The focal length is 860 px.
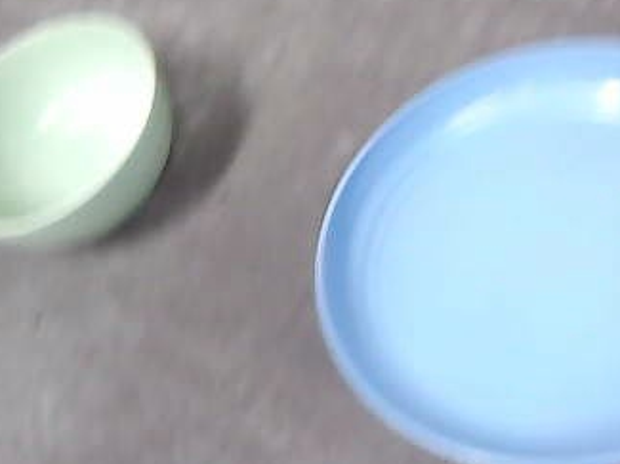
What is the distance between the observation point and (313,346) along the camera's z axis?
39.4 centimetres

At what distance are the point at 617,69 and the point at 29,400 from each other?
32.6 cm

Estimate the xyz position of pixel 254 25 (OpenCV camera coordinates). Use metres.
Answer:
(-0.032, -0.121, 0.522)

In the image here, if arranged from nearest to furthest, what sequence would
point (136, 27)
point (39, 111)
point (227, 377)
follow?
1. point (227, 377)
2. point (39, 111)
3. point (136, 27)

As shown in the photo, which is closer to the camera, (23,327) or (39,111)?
(23,327)

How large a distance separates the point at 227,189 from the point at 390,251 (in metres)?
0.108

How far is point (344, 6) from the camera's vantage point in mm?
502

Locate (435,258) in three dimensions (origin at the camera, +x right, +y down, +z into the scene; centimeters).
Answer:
(5.7, 1.2, 38.8)

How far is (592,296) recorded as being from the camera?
1.157 ft

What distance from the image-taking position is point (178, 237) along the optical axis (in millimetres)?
459

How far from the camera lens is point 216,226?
1.485 feet

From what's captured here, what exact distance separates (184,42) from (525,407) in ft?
1.040

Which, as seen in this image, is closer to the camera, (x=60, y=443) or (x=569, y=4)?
(x=60, y=443)

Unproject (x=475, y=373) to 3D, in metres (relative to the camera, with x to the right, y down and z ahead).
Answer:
(0.069, 0.059, 0.354)

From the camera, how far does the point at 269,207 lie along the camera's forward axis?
0.446 metres

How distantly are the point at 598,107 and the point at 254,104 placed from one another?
0.187m

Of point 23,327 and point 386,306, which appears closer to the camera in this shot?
point 386,306

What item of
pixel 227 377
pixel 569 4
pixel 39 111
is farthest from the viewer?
pixel 39 111

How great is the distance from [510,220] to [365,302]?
0.075 m

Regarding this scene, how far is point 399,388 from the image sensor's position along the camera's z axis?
1.166ft

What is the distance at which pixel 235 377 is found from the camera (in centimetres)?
40.0

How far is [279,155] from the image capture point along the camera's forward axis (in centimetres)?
46.2

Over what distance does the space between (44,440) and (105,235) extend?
11.7cm
